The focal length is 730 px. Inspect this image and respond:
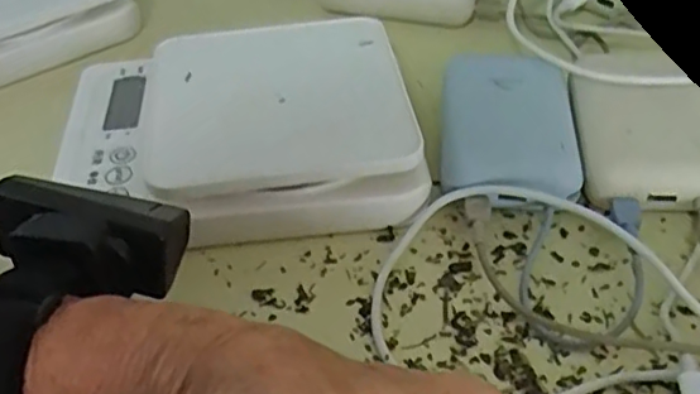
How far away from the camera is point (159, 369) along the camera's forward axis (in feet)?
0.730

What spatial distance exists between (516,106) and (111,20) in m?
0.265

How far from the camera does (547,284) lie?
0.312 m

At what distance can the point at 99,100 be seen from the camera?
1.276ft

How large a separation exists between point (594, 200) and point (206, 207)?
17.4 cm

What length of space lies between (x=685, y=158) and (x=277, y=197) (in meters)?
0.185

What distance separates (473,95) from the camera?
0.377 m

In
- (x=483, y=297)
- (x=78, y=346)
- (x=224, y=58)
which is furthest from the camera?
(x=224, y=58)

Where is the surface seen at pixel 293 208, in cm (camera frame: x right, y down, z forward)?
(-2.5, 0.5, 33.0)

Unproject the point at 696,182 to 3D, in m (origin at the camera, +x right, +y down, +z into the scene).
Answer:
(0.155, -0.006, 0.327)

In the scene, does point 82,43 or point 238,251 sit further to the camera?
point 82,43

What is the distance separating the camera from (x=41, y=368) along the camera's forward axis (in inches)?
9.10

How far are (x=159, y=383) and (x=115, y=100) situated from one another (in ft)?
0.718

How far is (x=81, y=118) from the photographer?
380 millimetres

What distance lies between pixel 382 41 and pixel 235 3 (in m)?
0.386

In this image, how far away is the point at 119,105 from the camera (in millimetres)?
397

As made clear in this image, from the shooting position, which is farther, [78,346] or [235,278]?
[235,278]

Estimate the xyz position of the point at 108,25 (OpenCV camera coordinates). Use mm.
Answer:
(-154, -109, 469)

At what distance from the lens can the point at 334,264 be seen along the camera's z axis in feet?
1.071

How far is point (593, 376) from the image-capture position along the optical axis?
0.280 meters

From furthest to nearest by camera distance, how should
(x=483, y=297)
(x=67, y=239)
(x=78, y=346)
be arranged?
(x=483, y=297), (x=67, y=239), (x=78, y=346)

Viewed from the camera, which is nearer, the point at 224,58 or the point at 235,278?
the point at 235,278
